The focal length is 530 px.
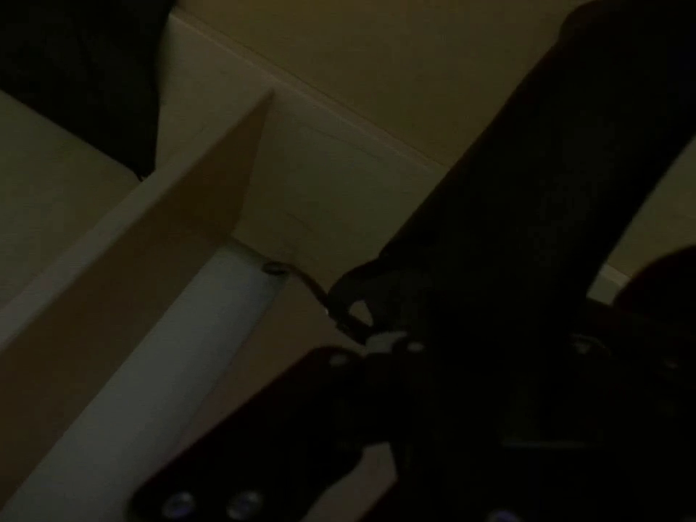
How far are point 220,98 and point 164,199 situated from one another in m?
0.173

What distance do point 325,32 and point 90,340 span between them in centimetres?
32.3

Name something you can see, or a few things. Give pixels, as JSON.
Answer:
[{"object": "stand post", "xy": [537, 188]}]

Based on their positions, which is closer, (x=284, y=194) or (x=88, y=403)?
(x=88, y=403)

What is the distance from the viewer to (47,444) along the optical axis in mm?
486

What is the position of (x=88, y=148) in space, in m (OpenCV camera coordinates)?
(-0.327, -0.142, 0.692)

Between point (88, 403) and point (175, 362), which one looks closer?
point (88, 403)

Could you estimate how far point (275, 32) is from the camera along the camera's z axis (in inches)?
18.89

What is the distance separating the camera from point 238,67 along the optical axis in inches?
20.14

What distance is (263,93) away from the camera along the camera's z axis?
0.509 meters

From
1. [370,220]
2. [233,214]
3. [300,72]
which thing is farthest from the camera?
[233,214]

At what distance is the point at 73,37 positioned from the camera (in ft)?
1.884

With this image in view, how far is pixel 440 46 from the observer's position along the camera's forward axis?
42.5 cm

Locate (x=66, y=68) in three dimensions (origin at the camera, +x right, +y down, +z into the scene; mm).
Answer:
(-312, -214, 611)

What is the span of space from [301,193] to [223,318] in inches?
7.29

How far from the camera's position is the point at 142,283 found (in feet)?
1.591

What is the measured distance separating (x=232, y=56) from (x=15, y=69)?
320mm

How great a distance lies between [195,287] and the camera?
2.159 feet
